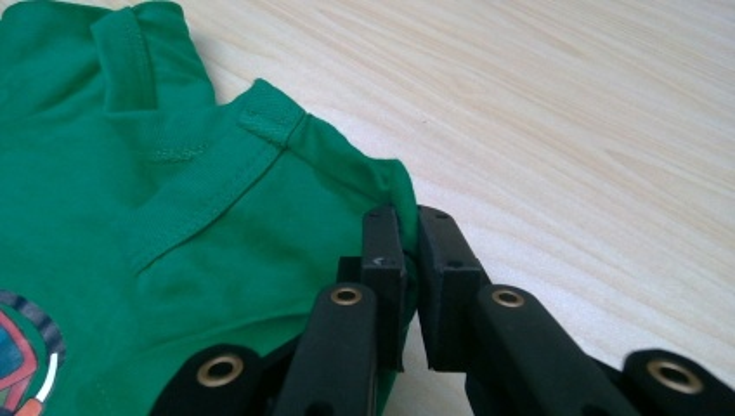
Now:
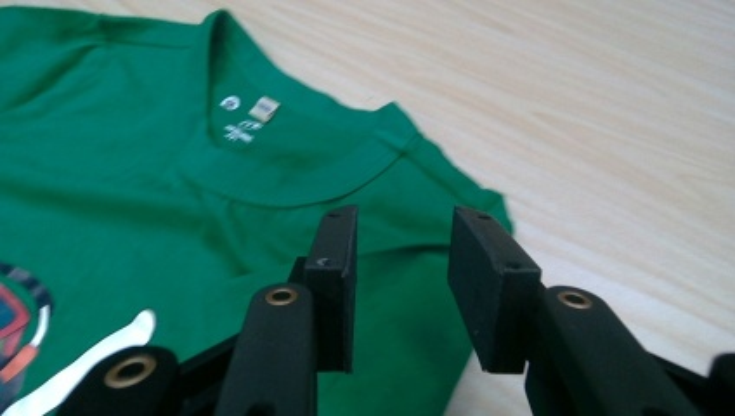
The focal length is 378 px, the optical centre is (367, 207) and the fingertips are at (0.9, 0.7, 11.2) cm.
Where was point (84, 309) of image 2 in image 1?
[95, 361]
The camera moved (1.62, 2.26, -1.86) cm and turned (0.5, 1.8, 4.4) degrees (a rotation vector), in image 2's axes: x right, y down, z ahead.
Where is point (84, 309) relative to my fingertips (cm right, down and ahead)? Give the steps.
Match in image 1: (95, 361)
Lens distortion: small
Corrected for the turn = (95, 361) rotated by (-0.5, -1.8, -4.4) degrees = (89, 390)
Parallax in y = 390 − 309 = 81 px
Pixels from centre = 390 − 207 = 183 px
Depth = (focal length × move down − pixels from centre × move ahead) ÷ parallax = (378 × 2.26 − 183 × (-1.86)) ÷ 81 = (854.28 − (-340.38)) ÷ 81 = 1194.66 ÷ 81 = 14.7 cm
Right of the camera = (x − centre x) × depth ÷ focal length = (84 − 367) × 14.7 ÷ 378 = -11.0 cm
Down from the camera = (y − centre y) × depth ÷ focal length = (309 − 207) × 14.7 ÷ 378 = 4.0 cm
Offset = (right, down, depth) − fingertips = (-11.0, 4.0, 14.7) − (0.9, 0.7, 11.2) = (-11.9, 3.3, 3.5) cm
Would the fingertips close on that exact spot? no
